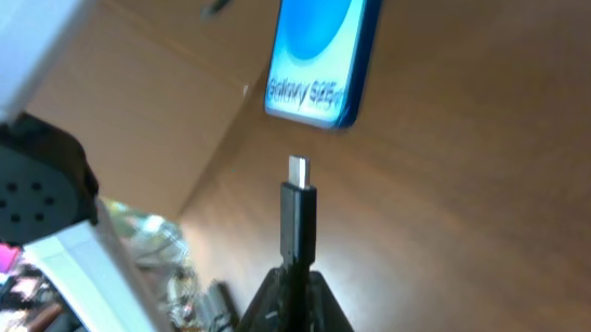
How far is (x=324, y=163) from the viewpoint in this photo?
544 mm

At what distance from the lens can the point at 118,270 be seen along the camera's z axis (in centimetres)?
31.1

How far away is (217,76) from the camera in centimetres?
84.9

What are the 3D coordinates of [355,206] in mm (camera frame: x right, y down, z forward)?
(79, 52, 460)

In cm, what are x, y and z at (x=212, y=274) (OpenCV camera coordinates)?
(-15.5, 20.2, 66.4)

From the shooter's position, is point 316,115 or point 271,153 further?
point 271,153

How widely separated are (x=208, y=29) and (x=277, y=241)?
527mm

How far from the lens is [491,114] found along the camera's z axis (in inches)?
14.35

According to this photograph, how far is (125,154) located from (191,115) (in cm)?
18.1

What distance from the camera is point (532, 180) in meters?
0.311

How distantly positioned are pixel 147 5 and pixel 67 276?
0.636m

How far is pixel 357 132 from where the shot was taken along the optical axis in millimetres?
513

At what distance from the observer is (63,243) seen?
27.9 cm

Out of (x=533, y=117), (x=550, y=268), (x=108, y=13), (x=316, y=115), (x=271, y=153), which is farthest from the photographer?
(x=108, y=13)

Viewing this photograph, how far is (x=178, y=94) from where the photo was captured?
833 mm

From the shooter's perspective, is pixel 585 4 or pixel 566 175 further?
pixel 585 4

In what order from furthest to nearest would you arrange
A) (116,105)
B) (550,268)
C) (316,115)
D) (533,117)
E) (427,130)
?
(116,105)
(427,130)
(533,117)
(550,268)
(316,115)

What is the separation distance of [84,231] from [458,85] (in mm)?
411

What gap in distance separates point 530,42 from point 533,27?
0.064ft

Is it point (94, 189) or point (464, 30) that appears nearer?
point (94, 189)

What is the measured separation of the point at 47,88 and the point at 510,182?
0.853 metres

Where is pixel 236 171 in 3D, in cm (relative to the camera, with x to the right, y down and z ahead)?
(-12.7, 1.1, 76.0)

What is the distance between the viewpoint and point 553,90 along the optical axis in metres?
0.326
